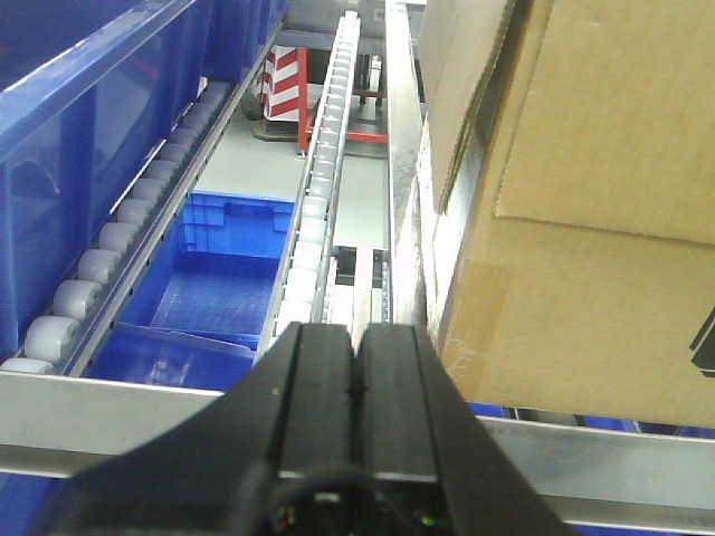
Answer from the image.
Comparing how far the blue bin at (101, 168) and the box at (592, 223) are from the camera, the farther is the blue bin.
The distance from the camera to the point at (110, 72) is 355mm.
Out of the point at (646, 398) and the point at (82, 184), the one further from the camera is the point at (82, 184).
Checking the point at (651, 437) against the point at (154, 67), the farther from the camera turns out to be the point at (154, 67).
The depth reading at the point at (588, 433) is 303mm.
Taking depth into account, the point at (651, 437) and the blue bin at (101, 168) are 394mm apart.
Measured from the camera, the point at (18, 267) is 318mm away.
